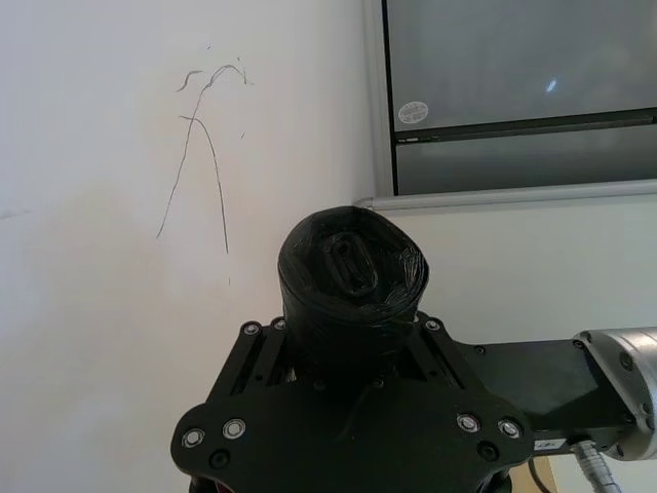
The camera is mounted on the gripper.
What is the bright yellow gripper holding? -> The gripper is black, not bright yellow, and it's holding a black rounded object with a wrinkled, shiny surface.
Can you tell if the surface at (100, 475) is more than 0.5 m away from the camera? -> no
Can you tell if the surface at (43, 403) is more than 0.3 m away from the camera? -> no
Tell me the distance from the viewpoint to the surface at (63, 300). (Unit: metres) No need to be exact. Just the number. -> 0.17
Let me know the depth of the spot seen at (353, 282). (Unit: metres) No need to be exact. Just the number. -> 0.11
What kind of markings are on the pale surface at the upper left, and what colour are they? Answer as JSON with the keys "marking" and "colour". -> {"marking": "thin, curved hand-drawn lines", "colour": "dark"}
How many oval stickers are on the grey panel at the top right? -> One
